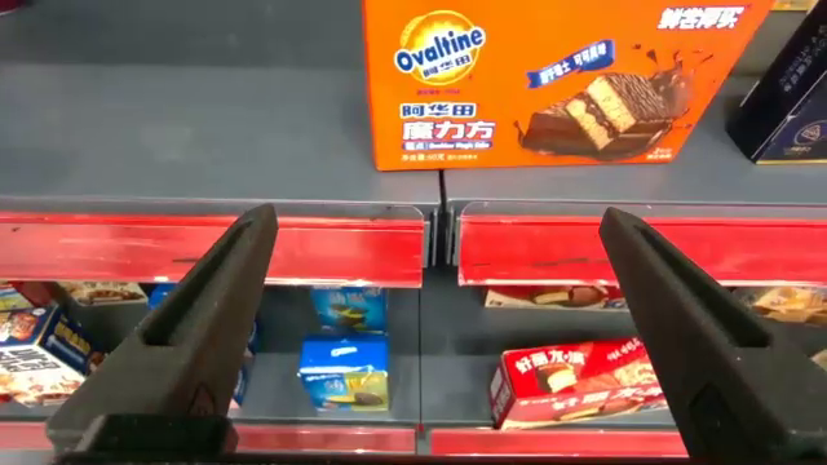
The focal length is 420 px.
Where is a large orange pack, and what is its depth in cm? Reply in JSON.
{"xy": [523, 83], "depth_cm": 20.2}
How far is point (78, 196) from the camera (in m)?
0.23
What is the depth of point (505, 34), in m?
0.18
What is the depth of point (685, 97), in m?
0.21
